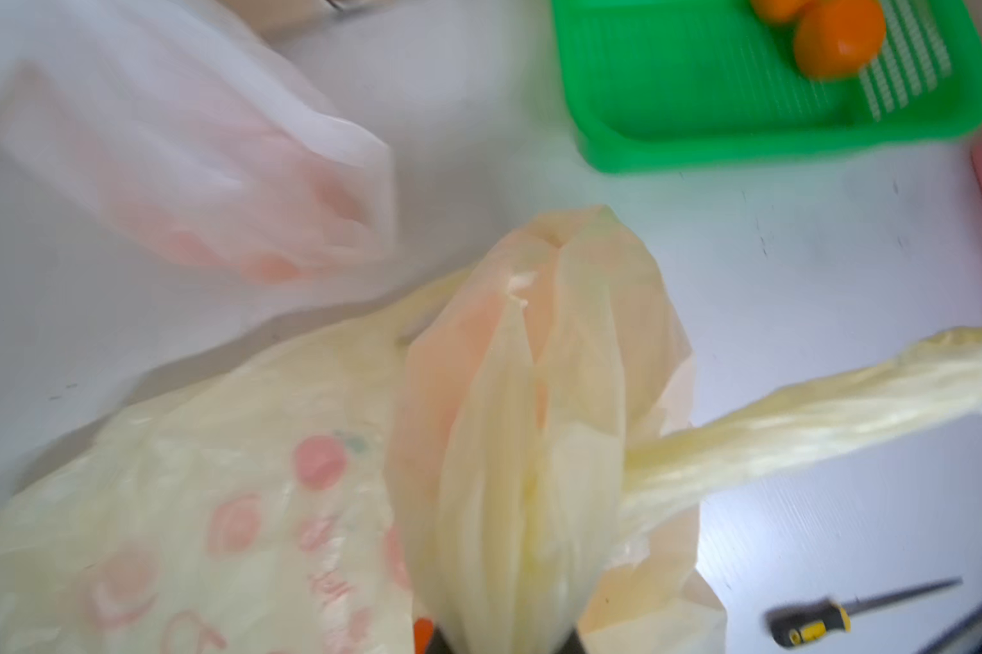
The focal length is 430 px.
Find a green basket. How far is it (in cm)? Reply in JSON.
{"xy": [684, 85], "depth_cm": 45.3}
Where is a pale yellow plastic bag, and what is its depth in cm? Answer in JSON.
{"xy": [505, 547], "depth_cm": 7.5}
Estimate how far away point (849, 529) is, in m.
0.355
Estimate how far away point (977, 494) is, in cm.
36.9
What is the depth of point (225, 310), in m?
0.366
